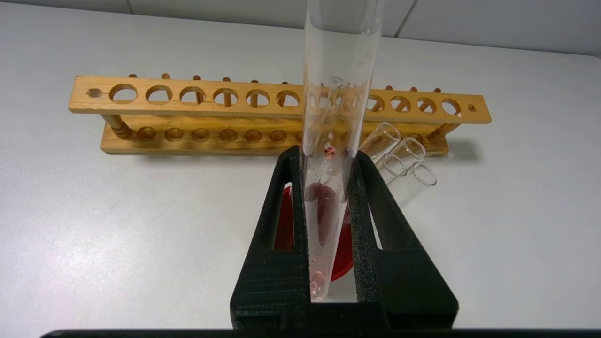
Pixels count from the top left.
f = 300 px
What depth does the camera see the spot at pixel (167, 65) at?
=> 0.397 meters
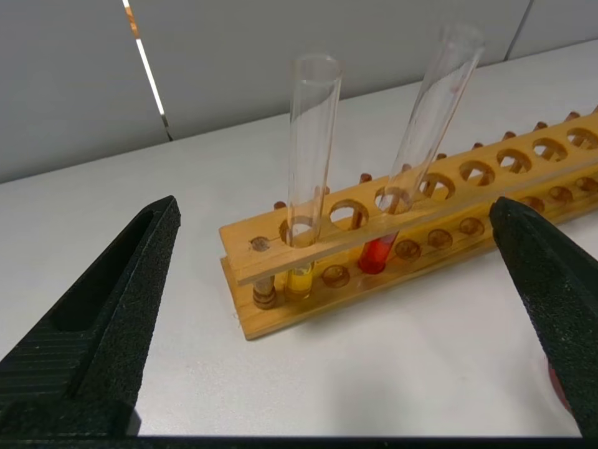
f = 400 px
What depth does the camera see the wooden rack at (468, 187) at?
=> 0.242 meters
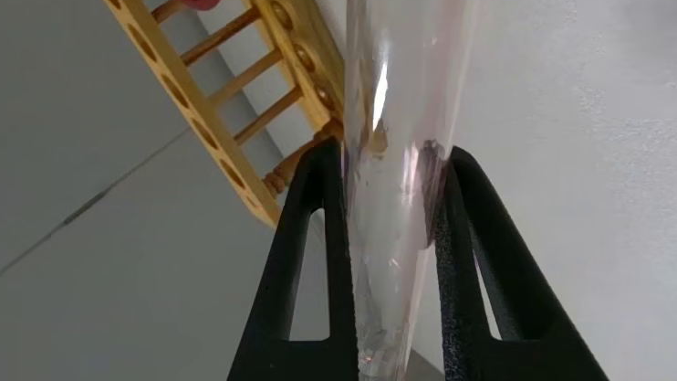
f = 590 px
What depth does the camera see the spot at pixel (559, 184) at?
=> 0.257 meters
